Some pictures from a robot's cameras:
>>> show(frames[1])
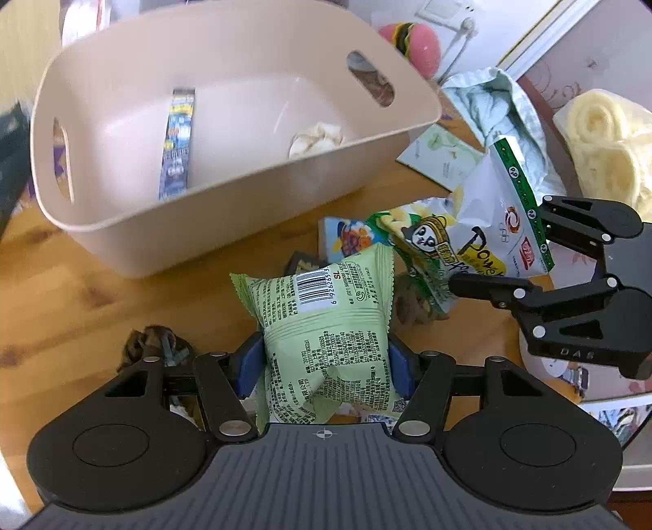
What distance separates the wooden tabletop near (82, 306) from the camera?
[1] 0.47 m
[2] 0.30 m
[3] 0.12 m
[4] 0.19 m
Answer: 4
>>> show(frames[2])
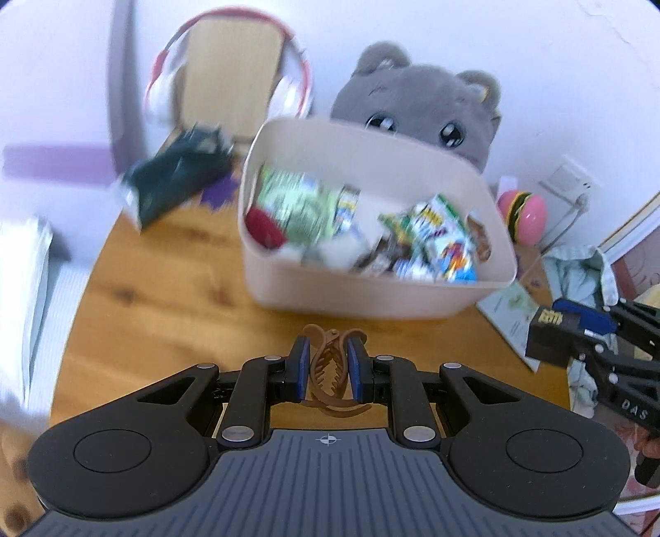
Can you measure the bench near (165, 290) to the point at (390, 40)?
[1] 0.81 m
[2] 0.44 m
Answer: 2
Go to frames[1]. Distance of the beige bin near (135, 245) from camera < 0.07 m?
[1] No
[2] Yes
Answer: 1
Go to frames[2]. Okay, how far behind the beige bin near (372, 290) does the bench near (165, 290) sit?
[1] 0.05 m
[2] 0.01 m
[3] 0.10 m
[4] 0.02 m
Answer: 1
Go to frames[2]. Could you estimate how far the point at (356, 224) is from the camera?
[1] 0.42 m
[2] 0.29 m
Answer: 1
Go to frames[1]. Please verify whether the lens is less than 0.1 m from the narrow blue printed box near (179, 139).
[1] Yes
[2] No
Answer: 2
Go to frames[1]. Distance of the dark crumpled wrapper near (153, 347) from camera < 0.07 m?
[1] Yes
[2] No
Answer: 2
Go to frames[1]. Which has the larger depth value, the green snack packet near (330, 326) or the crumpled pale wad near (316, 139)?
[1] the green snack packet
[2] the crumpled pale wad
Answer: 2
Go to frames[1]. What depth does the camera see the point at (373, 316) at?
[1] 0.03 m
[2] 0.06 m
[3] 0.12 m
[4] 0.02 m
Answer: 3
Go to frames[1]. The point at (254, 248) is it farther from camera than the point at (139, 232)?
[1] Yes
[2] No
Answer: 1
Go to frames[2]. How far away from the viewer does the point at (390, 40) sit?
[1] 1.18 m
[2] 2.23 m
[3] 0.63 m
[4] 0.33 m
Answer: 4
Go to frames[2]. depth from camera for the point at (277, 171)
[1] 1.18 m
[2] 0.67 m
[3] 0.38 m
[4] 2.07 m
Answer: 3
